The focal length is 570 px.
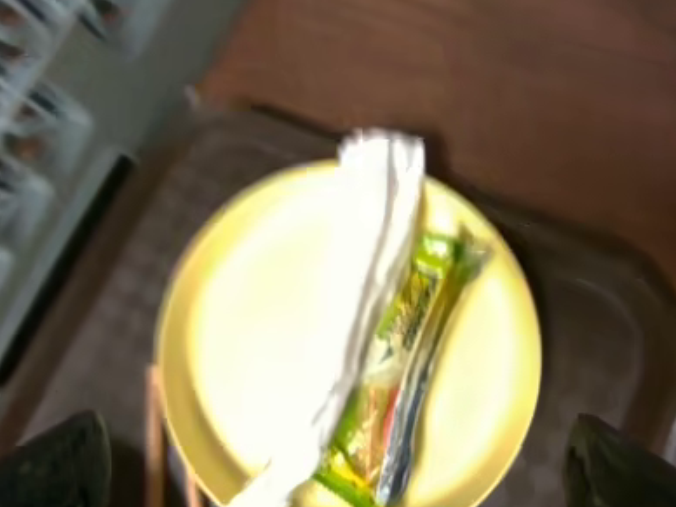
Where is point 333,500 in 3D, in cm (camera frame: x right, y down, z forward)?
(-0.2, 11.8, 26.9)

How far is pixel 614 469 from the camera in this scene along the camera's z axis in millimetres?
80

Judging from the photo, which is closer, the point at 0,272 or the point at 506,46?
the point at 0,272

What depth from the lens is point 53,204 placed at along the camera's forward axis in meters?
0.288

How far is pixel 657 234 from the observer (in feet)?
0.926

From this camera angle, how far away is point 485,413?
265 millimetres

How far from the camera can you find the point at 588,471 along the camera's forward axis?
88 millimetres

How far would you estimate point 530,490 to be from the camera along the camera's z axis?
0.858ft

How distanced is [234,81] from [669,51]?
0.810ft

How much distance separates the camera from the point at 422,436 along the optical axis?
0.884 feet

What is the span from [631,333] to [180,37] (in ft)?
0.936

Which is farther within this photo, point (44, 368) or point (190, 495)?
point (44, 368)

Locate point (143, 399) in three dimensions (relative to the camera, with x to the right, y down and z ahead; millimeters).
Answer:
(-106, 79, 304)

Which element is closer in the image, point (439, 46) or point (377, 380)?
point (377, 380)

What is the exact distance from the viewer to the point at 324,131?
32.9cm

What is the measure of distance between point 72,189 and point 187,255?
0.228 feet

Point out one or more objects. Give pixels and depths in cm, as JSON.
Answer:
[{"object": "small green wrapper", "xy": [403, 371], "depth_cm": 26.8}, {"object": "white napkin", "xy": [361, 295], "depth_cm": 25.8}, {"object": "yellow plate", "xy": [250, 345], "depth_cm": 29.7}]

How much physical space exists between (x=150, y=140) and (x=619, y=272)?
0.264m
